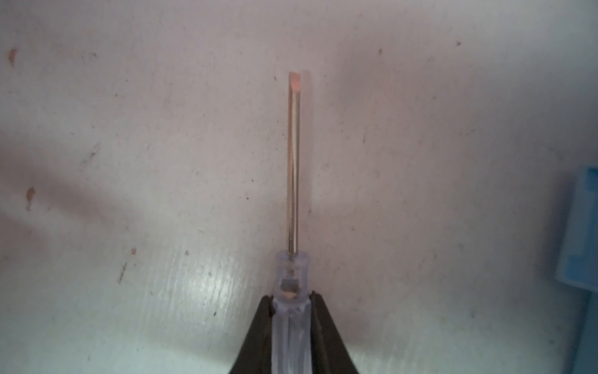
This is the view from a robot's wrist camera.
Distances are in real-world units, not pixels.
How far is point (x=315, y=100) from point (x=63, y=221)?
13.0 centimetres

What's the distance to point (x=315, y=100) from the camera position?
9.9 centimetres

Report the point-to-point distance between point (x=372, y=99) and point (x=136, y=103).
11.0 centimetres

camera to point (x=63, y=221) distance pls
9.5 centimetres

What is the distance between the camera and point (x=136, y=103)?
9.5 centimetres

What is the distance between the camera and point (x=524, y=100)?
10.2 centimetres

